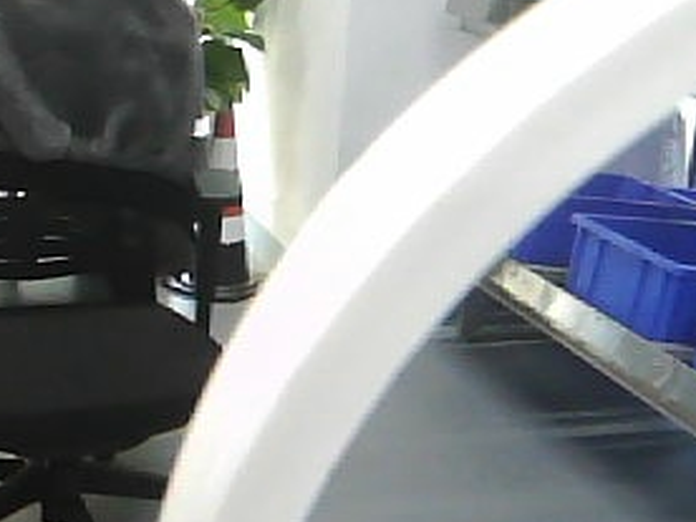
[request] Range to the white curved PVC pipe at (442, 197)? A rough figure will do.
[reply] about 8cm
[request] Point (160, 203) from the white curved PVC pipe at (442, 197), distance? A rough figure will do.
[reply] about 216cm
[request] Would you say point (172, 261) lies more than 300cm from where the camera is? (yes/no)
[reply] no
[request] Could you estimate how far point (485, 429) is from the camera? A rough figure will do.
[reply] about 276cm
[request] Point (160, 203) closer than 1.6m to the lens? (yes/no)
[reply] no
